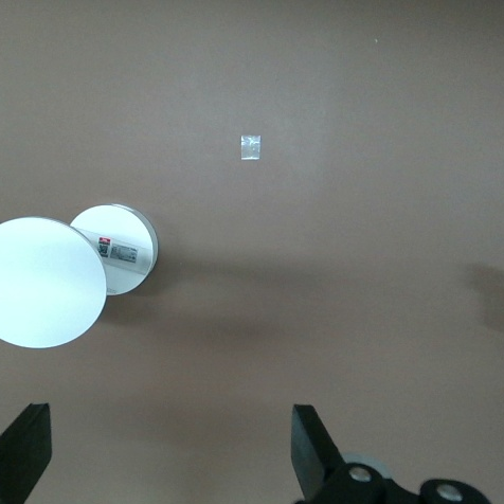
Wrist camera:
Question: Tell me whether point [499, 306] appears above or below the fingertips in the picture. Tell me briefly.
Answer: Point [499, 306] appears above the fingertips in the picture.

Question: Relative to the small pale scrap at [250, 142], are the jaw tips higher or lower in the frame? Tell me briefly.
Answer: The jaw tips are lower in the frame.

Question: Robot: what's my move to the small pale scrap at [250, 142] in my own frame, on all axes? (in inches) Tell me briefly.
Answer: 3.0 in to the right, 7.0 in up and 14.8 in forward from the fingertips.

